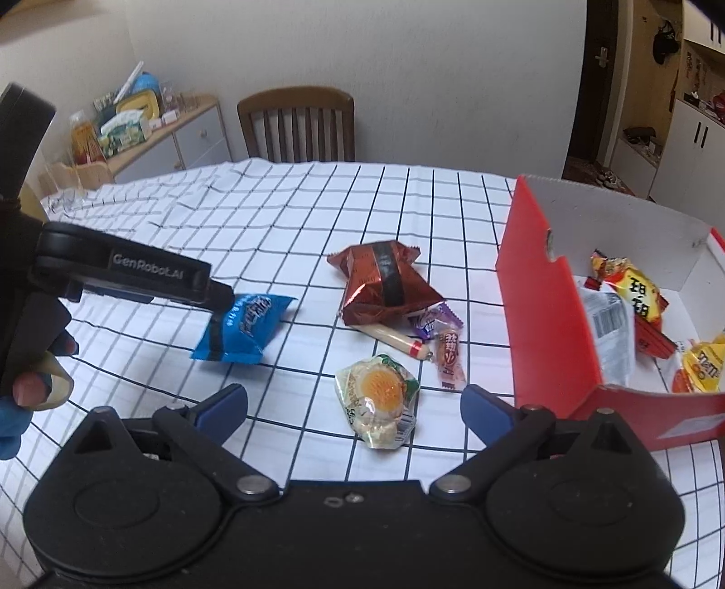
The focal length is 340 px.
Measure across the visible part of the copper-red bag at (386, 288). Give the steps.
Physical size ≈ 6.3 cm
Edge pixels: (372, 243), (395, 317)
Apparent size = sqrt((395 - 372)^2 + (317 - 243)^2) = 77 px
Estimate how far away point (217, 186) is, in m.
0.482
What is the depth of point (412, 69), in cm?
86.8
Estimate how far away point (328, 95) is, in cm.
88.3
